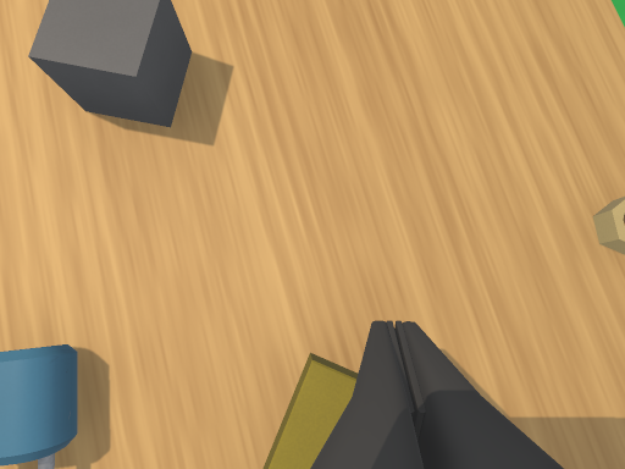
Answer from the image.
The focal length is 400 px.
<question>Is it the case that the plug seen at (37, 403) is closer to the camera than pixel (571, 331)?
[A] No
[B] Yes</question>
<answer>B</answer>
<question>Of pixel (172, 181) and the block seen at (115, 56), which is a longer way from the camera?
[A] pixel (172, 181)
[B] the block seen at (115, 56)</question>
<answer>A</answer>
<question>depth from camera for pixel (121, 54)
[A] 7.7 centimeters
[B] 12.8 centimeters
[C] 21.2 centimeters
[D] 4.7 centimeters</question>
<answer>B</answer>
